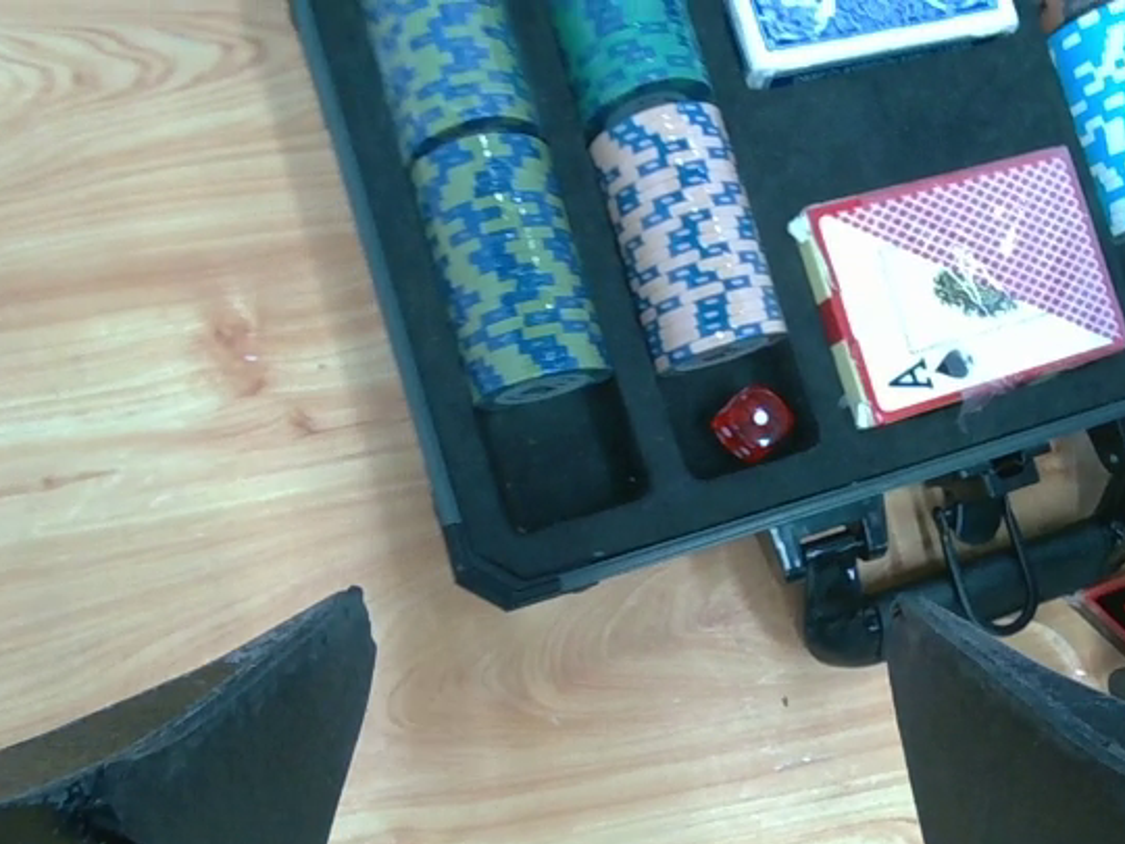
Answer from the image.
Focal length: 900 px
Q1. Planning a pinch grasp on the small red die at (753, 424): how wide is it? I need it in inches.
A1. 0.9 inches.

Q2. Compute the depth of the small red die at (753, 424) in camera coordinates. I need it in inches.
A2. 10.3 inches.

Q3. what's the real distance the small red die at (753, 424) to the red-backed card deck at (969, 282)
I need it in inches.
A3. 3.0 inches.

